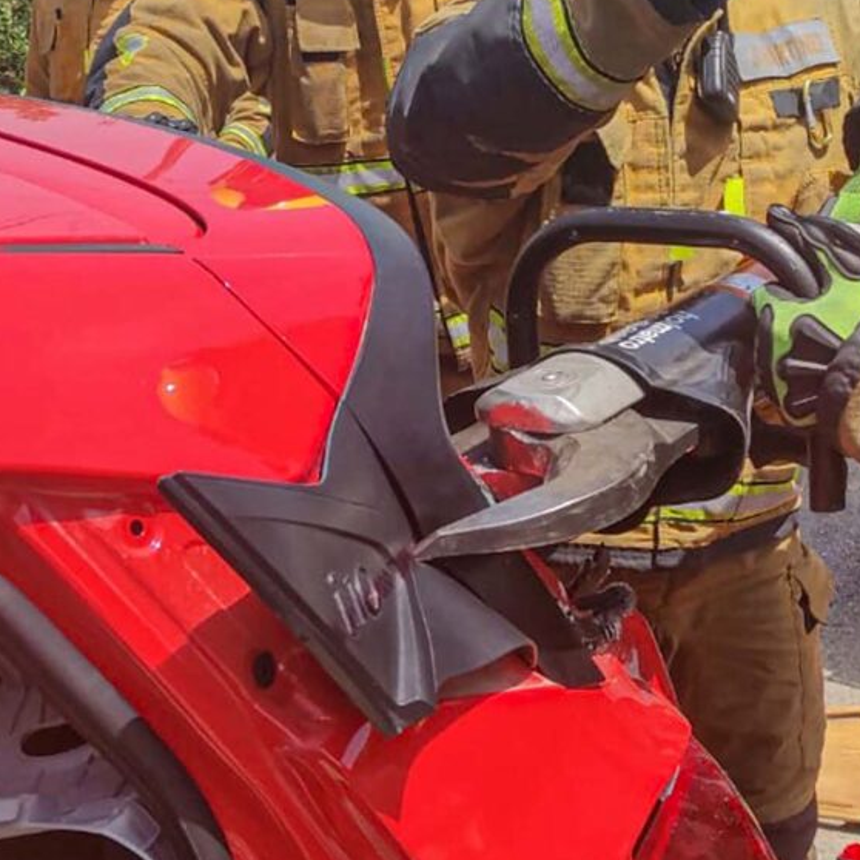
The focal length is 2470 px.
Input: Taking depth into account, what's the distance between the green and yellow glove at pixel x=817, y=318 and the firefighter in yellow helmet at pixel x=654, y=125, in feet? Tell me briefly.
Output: Straight line: 2 ft.
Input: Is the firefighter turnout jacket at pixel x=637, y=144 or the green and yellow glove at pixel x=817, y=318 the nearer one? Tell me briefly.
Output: the green and yellow glove
